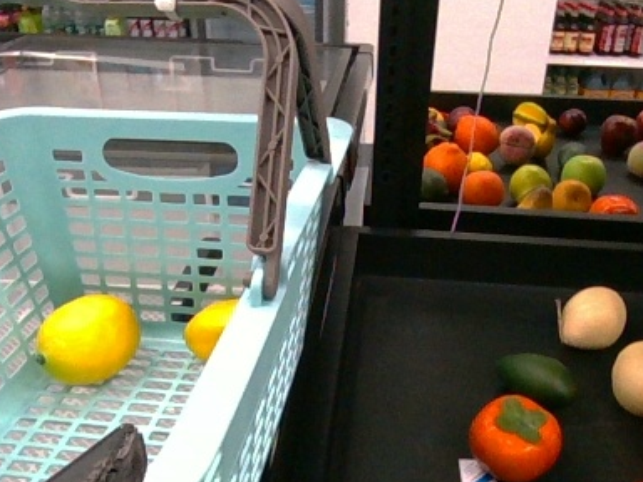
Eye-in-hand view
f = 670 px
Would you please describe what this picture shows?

A light blue shopping basket holding yellow fruit sits beside a black display bin with a few produce items, with more colorful fruit and shelves of bottles in the background.

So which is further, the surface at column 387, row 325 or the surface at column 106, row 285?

the surface at column 387, row 325

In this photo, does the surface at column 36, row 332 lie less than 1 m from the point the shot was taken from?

yes

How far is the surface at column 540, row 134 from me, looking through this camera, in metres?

1.550 m

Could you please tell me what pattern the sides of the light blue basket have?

The sides have rows of small slotted openings that form a lattice pattern.

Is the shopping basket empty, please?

No, it isn't empty.

